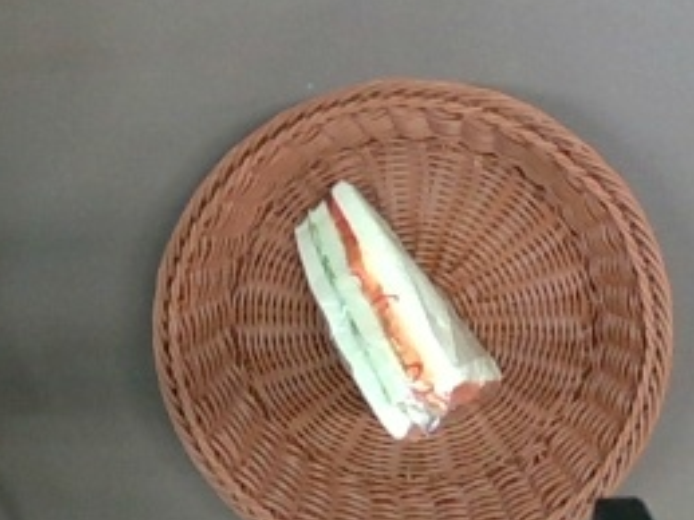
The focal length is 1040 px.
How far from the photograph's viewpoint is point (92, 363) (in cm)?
67.2

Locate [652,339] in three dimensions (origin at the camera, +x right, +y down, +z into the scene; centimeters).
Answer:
(17.5, 4.5, 59.0)

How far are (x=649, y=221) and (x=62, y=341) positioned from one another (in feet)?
1.219

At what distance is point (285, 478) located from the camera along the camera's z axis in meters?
0.648

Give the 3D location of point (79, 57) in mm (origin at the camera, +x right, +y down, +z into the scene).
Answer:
(-161, -123, 631)

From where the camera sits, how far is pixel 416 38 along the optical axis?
2.002ft

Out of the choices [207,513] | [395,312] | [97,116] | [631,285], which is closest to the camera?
[395,312]

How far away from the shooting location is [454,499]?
25.43 inches

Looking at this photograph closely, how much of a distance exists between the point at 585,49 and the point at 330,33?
15.2 cm

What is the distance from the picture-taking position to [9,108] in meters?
0.642

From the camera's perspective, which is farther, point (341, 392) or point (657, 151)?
point (341, 392)

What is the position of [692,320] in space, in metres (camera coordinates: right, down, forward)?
(0.213, 0.037, 0.631)

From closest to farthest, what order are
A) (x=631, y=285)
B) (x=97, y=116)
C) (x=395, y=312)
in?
(x=395, y=312)
(x=631, y=285)
(x=97, y=116)

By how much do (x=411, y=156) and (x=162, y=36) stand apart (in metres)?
0.166

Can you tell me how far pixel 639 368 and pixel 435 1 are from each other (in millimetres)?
246

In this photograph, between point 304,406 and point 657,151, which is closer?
point 657,151

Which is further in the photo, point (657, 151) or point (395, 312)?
point (657, 151)

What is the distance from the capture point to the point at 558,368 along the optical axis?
0.637 m

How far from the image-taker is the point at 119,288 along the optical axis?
660 mm

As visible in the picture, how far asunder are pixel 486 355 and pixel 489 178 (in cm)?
10.4

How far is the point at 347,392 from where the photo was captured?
2.143ft

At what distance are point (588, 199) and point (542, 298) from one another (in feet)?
0.259

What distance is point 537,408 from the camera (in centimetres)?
64.3
